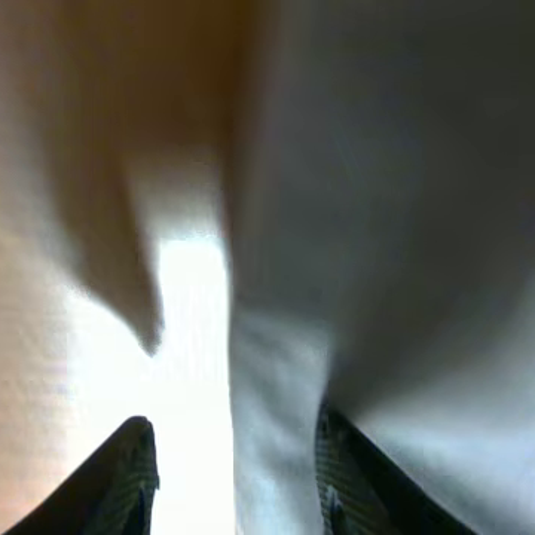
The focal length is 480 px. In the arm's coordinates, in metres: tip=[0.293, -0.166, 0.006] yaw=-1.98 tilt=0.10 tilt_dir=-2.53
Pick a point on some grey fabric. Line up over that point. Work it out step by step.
Grey fabric: at (473, 247)
Going straight down, the gripper lands at: (226, 377)
Gap right in the picture ≈ 0.051 m
Gap up in the picture ≈ 0.032 m
Picture right, in the arm's axes = (cos(yaw), sin(yaw)) = (cos(-1.98), sin(-1.98)) = (-0.398, -0.917)
Picture up, in the arm's axes = (-sin(yaw), cos(yaw)) = (0.917, -0.398)
Move = gap right × picture right + gap up × picture up = 0.051 × (-0.398, -0.917) + 0.032 × (0.917, -0.398) = (0.009, -0.060) m
New position = tip + move = (0.293, -0.166) + (0.009, -0.060) = (0.302, -0.226) m
Length of the move = √(0.009² + (-0.060)²) = 0.061 m
Lined up before the move (within 0.02 m)? 0.061 ≥ 0.02, so no
